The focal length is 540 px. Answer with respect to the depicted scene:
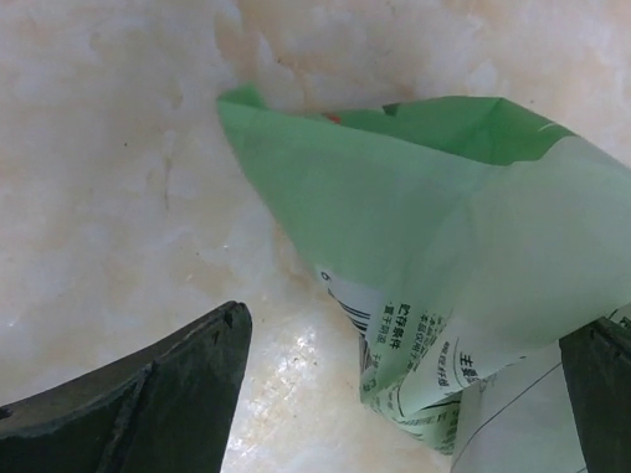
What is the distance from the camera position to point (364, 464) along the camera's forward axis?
270 millimetres

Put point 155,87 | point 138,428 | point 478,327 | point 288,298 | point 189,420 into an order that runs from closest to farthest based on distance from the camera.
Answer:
1. point 138,428
2. point 189,420
3. point 478,327
4. point 155,87
5. point 288,298

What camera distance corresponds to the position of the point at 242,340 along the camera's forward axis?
150 millimetres

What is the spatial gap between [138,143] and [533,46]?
18.6cm

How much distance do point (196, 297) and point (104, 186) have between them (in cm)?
5.5

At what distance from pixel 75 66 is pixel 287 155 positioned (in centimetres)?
8.0

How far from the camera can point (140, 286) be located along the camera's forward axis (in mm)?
225

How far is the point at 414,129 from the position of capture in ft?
0.695

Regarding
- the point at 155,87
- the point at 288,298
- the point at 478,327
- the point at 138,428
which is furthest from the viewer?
the point at 288,298

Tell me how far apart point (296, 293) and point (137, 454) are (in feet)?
0.501

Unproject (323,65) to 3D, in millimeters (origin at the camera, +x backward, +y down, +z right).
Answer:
(-228, -71, 4)

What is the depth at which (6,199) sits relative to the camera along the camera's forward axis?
20.8 centimetres

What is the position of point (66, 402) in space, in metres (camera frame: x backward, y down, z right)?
(-0.087, 0.025, -0.037)

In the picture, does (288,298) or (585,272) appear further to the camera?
(288,298)

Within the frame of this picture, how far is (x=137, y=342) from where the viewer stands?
22.9cm

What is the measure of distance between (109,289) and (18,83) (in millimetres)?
79

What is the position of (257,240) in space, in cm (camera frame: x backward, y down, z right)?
(-23.4, 0.2, -2.3)

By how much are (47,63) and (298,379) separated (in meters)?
0.159

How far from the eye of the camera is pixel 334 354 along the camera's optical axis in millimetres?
254

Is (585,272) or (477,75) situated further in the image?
(477,75)

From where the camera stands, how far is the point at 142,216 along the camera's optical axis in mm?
221

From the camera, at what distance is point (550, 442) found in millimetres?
141

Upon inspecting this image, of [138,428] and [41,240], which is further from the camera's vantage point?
[41,240]
